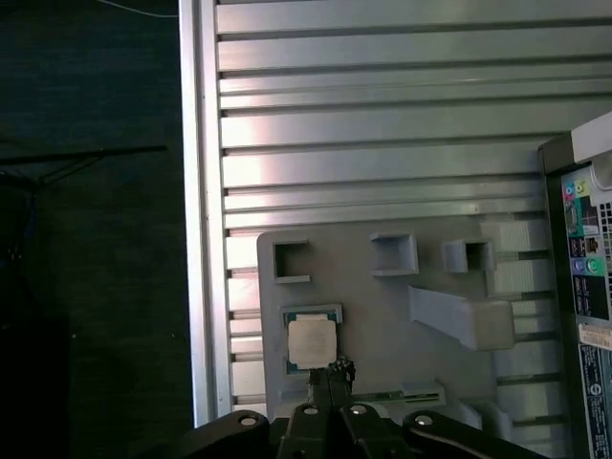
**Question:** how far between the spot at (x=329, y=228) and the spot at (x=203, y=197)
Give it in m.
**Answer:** 0.13 metres

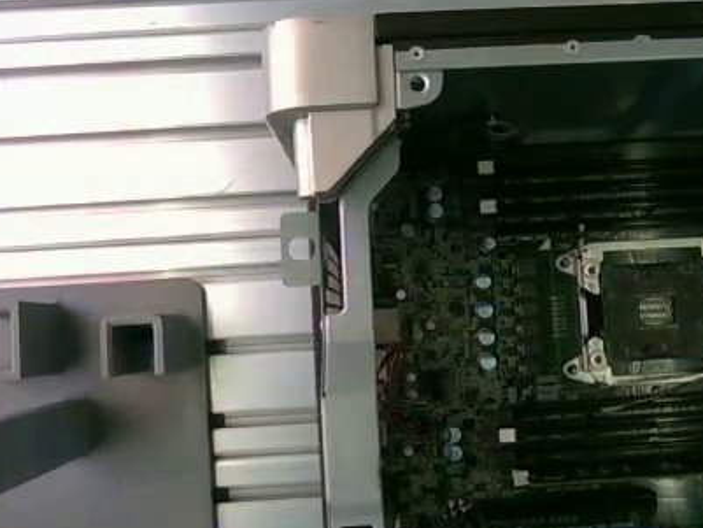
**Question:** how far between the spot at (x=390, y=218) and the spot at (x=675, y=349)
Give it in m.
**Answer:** 0.16 metres

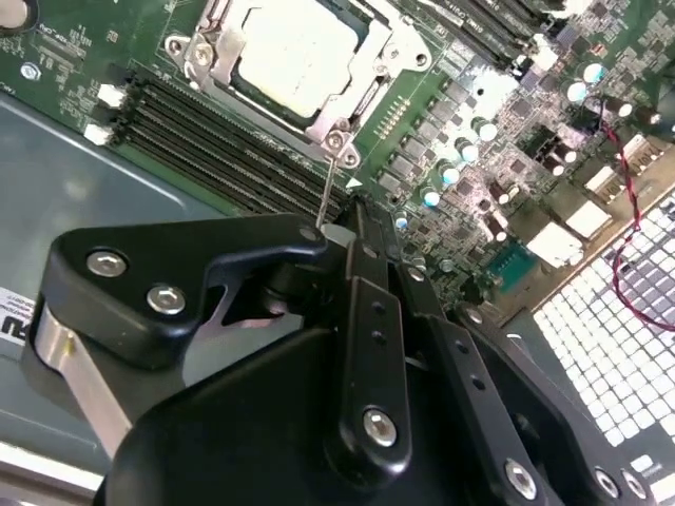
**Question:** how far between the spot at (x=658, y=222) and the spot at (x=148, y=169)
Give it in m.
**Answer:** 0.24 metres

